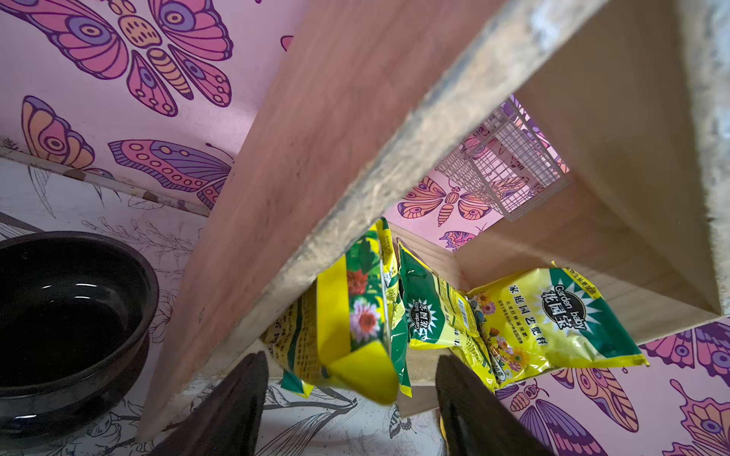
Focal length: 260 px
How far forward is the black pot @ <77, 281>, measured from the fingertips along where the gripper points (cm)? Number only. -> 8.6
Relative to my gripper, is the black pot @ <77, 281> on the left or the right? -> left
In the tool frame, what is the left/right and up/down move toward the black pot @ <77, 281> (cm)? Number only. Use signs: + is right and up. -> (-20.0, -3.0)
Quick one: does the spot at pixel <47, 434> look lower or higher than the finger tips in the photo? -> lower
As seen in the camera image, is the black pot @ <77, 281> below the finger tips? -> no
